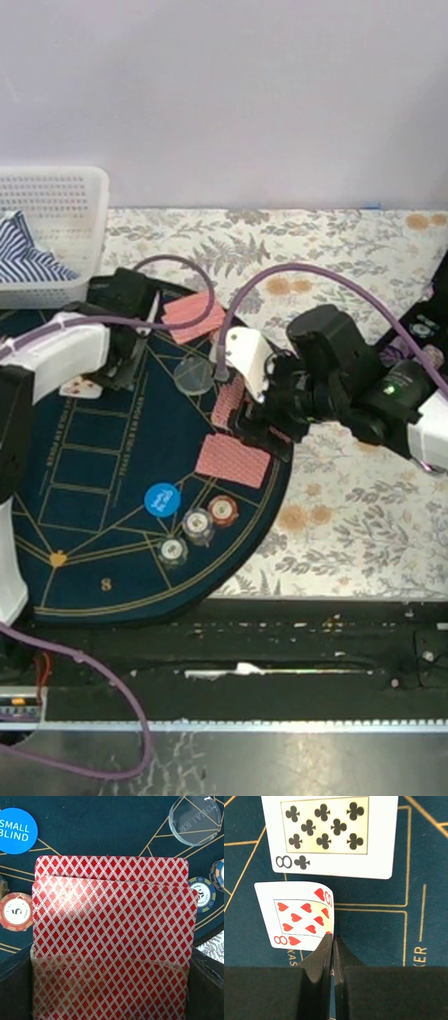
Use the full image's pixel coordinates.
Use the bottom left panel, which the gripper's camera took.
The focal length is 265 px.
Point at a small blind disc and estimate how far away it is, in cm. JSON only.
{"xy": [13, 830], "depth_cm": 28.3}
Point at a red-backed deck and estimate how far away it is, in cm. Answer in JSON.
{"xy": [113, 912], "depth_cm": 10.4}
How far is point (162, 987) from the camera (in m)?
0.078
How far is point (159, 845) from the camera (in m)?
0.311
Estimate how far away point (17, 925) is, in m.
0.271
